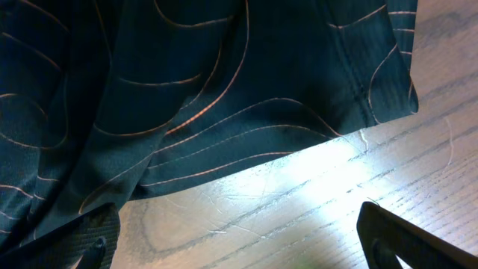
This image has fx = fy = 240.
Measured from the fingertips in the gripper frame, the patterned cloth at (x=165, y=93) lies 2.3 cm left, 5.0 cm up and 0.7 cm forward.
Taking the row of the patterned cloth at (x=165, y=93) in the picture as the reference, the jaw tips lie below it.
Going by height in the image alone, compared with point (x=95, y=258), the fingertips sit higher.
